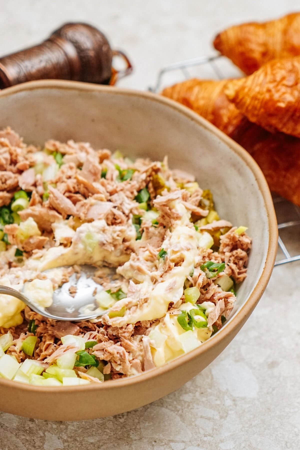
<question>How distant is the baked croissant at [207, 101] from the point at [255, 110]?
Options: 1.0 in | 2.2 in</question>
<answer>2.2 in</answer>
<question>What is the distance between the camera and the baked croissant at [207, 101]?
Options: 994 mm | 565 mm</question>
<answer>565 mm</answer>
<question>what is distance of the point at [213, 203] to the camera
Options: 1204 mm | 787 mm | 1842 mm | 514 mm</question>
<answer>514 mm</answer>
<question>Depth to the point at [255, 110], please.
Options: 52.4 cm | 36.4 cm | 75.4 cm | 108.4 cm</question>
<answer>52.4 cm</answer>
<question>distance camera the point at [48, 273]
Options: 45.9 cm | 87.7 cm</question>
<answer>45.9 cm</answer>
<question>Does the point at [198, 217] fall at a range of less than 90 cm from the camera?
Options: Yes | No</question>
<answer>Yes</answer>
